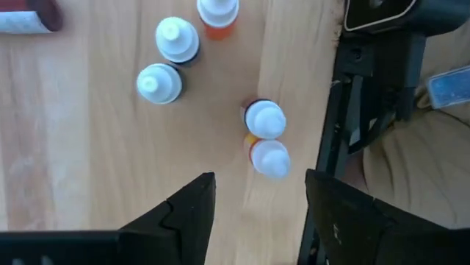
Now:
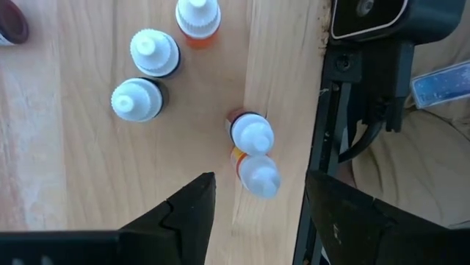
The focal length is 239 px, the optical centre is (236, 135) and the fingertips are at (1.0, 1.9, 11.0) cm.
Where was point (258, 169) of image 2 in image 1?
[270, 152]
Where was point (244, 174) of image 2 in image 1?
[257, 158]
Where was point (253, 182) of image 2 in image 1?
[265, 164]
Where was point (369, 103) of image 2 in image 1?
[381, 95]
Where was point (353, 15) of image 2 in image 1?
[366, 7]
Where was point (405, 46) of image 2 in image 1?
[416, 37]
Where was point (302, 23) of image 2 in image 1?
[316, 15]
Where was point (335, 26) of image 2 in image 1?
[348, 18]
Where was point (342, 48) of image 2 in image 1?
[355, 40]
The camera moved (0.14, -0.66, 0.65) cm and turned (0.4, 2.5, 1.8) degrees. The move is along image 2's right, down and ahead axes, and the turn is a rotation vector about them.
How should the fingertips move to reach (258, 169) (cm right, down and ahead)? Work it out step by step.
Match in image 1: (270, 152)
Lens distortion: small
Corrected for the turn = (270, 152) rotated by (-0.4, -2.5, -1.8) degrees = (260, 153)
Parallax in y = 153 − 169 = -16 px
Pixels from centre = 153 − 135 = 18 px
Depth = (focal length × move down − pixels from centre × move ahead) ÷ parallax = (239 × (-0.66) − 18 × 0.65) ÷ (-16) = (-157.74 − 11.7) ÷ (-16) = -169.44 ÷ (-16) = 10.6 cm
Right of the camera = (x − centre x) × depth ÷ focal length = (258 − 236) × 10.6 ÷ 239 = 1.0 cm
Down from the camera = (y − centre y) × depth ÷ focal length = (169 − 135) × 10.6 ÷ 239 = 1.5 cm
Offset = (right, down, depth) − fingertips = (1.0, 1.5, 10.6) − (1.0, 1.9, 11.0) = (0.0, -0.4, -0.4) cm
Is that point where the fingertips would close? yes
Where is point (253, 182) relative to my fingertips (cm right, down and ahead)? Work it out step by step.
Match in image 1: (265, 164)
Lens distortion: small
Corrected for the turn = (265, 164) rotated by (-0.4, -2.5, -1.8) degrees = (255, 165)
Parallax in y = 165 − 182 = -17 px
Pixels from centre = 165 − 135 = 30 px
Depth = (focal length × move down − pixels from centre × move ahead) ÷ parallax = (239 × (-0.66) − 30 × 0.65) ÷ (-17) = (-157.74 − 19.5) ÷ (-17) = -177.24 ÷ (-17) = 10.4 cm
Right of the camera = (x − centre x) × depth ÷ focal length = (253 − 236) × 10.4 ÷ 239 = 0.7 cm
Down from the camera = (y − centre y) × depth ÷ focal length = (182 − 135) × 10.4 ÷ 239 = 2.0 cm
Offset = (right, down, depth) − fingertips = (0.7, 2.0, 10.4) − (1.0, 1.9, 11.0) = (-0.3, 0.1, -0.6) cm
Is that point where the fingertips would close? yes
